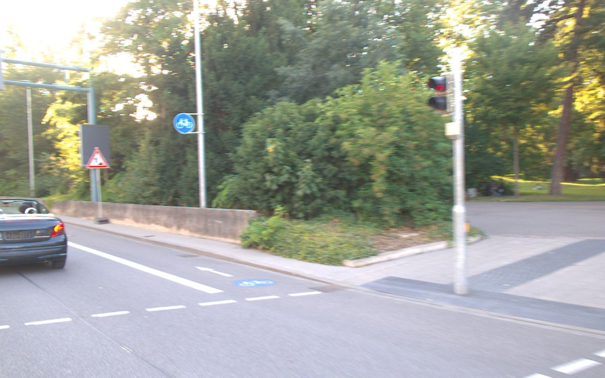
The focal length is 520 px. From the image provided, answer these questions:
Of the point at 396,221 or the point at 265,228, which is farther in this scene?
the point at 396,221

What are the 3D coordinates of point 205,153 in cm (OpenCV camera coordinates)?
(-335, -117, 1801)

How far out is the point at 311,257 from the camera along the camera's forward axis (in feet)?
34.8

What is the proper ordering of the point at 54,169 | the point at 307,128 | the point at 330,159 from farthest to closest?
1. the point at 54,169
2. the point at 307,128
3. the point at 330,159

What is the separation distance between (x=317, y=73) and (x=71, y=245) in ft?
33.6

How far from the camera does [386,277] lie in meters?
9.06

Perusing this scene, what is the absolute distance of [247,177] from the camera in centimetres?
1433

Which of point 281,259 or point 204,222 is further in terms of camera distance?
point 204,222

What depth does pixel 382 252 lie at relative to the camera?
10614 mm

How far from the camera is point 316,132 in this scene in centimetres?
1322

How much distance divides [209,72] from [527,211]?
13514 mm

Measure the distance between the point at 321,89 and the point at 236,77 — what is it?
327cm

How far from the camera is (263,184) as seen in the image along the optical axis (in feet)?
44.2

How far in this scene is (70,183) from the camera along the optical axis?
111ft

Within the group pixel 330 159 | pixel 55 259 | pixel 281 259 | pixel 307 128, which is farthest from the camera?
pixel 307 128

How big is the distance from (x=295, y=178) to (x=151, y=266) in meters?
3.94

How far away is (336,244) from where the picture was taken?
1052 centimetres

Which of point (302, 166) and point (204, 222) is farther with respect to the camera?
point (204, 222)

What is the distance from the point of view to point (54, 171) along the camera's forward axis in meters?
41.4

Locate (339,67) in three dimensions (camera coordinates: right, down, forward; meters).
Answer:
(1.14, -3.55, 15.86)

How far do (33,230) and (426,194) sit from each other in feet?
29.1

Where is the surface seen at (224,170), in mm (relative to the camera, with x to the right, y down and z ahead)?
(-2598, -606, 17420)

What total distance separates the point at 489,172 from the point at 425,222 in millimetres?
29618
